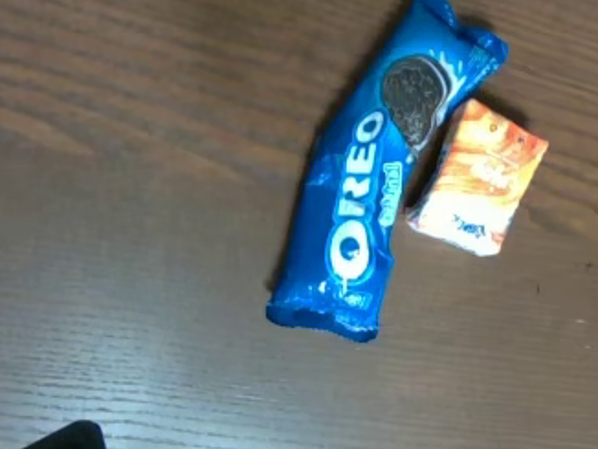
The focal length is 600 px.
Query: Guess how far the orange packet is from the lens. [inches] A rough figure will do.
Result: 12 inches.
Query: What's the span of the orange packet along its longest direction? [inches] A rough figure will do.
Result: 3 inches.
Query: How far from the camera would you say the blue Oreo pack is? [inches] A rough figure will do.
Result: 12 inches.
